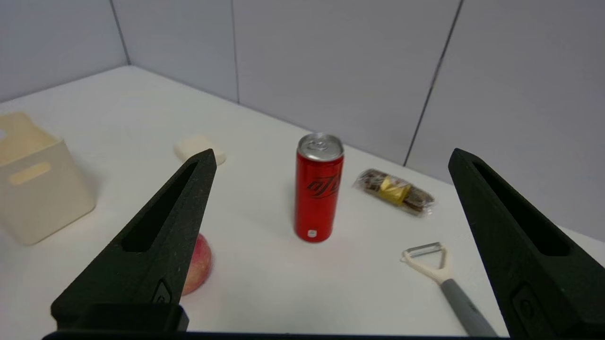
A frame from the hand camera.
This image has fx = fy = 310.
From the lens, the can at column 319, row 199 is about 0.37m away.
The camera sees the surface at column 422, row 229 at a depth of 0.46m.
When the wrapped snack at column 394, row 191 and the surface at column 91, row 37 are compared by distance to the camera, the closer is the wrapped snack at column 394, row 191.
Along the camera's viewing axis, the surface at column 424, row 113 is 0.51m out.
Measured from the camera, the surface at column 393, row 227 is 0.46m away.
